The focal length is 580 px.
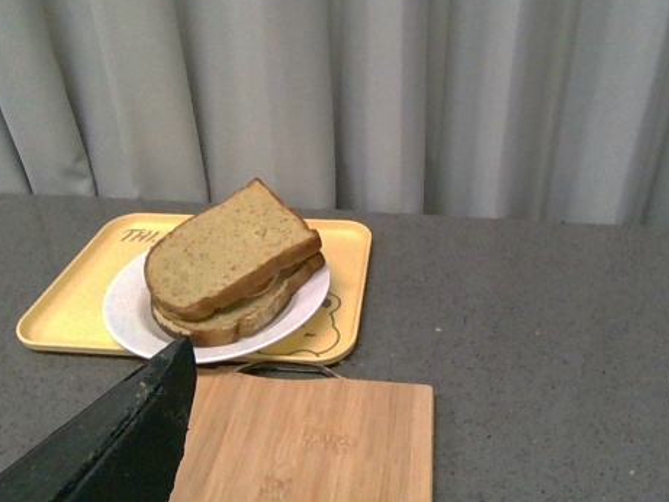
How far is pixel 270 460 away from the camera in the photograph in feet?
1.339

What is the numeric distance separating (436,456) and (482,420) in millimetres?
50

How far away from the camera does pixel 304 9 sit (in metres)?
0.596

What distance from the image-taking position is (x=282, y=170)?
0.705 m

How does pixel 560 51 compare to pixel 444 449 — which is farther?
pixel 560 51

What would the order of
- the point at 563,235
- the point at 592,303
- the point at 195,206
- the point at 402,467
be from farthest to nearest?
the point at 195,206, the point at 563,235, the point at 592,303, the point at 402,467

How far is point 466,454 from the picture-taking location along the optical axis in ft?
1.371

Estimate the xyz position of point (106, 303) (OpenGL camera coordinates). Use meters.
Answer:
(-0.201, -0.046, -0.527)

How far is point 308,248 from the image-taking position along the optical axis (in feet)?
1.688

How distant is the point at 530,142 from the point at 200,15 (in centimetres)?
40.3

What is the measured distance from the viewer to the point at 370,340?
20.65 inches

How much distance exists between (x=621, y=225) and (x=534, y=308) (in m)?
0.215

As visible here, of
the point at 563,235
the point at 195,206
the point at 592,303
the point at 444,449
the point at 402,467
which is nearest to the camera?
the point at 402,467

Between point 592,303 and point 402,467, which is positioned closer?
point 402,467

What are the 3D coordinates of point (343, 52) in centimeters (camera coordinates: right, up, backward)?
(1.0, 22.3, -64.0)

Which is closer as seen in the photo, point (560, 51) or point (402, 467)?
point (402, 467)

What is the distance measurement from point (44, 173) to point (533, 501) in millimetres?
682

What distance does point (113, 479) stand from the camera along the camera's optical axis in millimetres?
78

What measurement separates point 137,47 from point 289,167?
213 millimetres

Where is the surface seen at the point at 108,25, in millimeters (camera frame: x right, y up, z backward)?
(-239, 239, -613)

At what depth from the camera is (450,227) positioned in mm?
688

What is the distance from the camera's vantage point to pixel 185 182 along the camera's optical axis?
74.4 centimetres

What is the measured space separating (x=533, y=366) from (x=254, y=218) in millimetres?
275
